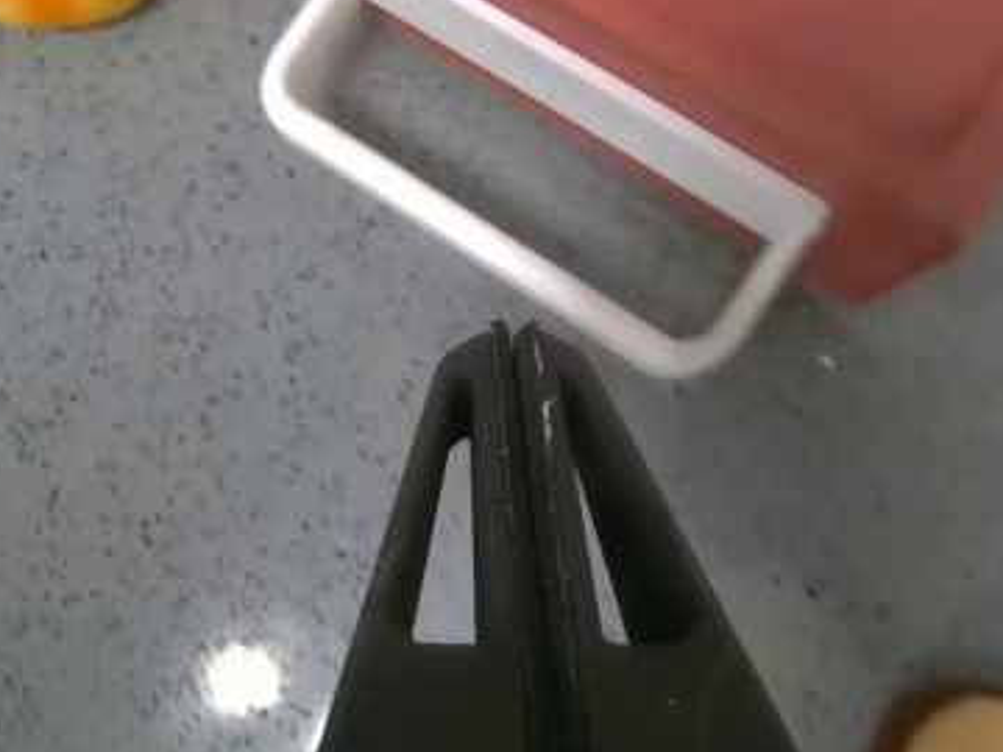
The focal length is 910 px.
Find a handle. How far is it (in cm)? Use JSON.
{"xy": [628, 121], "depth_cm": 22.8}
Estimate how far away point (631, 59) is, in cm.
20.8
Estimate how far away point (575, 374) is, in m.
0.113
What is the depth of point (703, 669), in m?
0.077
